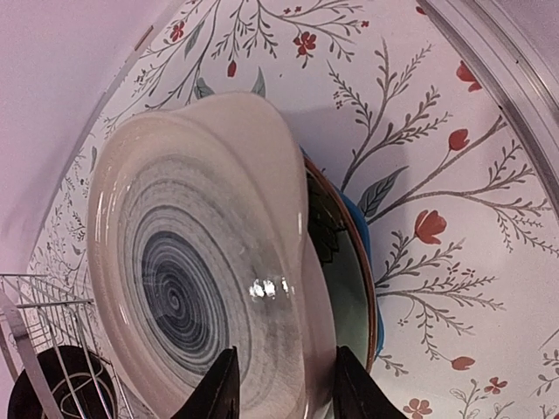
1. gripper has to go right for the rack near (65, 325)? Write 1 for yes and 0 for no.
0
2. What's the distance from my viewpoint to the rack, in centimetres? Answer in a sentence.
The range from the camera to the rack is 35.7 cm.
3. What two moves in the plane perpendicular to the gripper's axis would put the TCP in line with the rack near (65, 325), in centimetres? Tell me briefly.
Go 33.9 cm to the left and 23.1 cm down.
